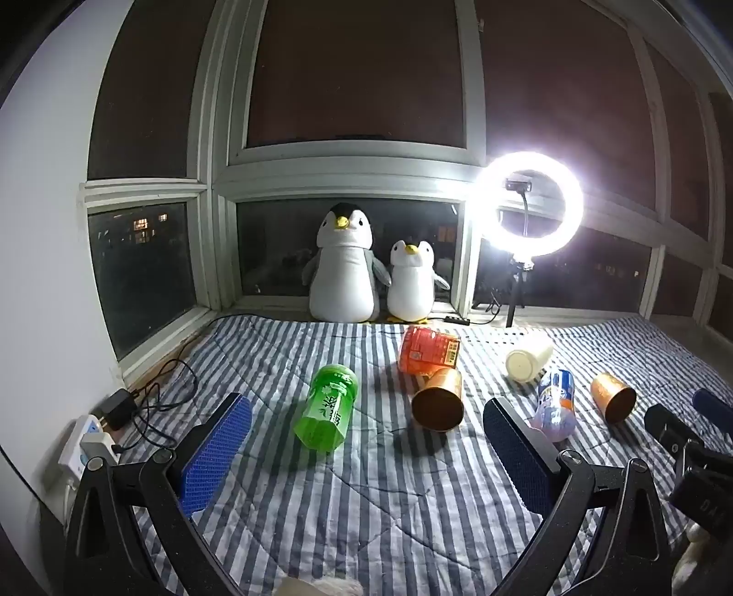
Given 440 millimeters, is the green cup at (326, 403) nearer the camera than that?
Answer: yes
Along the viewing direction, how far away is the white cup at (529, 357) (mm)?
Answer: 459 millimeters
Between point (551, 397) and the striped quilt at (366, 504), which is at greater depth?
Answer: point (551, 397)
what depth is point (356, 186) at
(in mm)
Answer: 694 millimeters
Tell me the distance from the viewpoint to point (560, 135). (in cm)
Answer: 59.0 centimeters
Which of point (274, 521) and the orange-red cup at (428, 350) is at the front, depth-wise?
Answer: point (274, 521)
